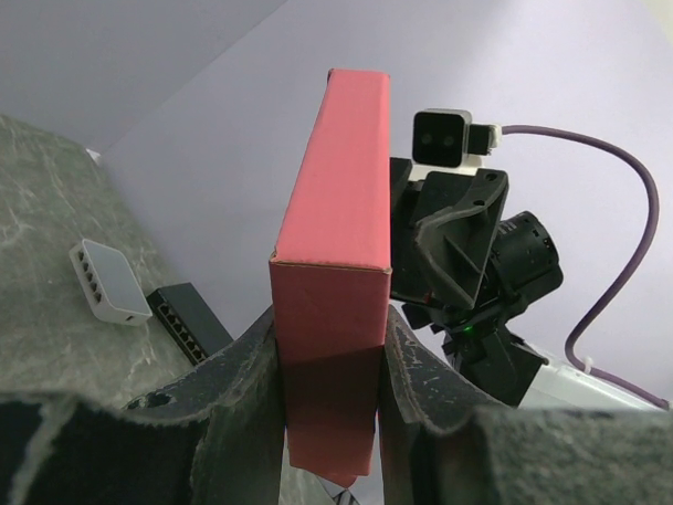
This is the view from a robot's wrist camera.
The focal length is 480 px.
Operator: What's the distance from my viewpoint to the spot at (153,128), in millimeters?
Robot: I'd estimate 839 mm.
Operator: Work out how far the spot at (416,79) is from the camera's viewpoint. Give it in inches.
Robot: The depth is 31.0 in.
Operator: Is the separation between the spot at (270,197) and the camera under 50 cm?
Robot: no
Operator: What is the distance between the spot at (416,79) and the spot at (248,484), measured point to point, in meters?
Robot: Estimated: 0.796 m.
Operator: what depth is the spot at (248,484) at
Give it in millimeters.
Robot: It's 76 mm away.
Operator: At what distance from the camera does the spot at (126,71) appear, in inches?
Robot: 28.5 in.
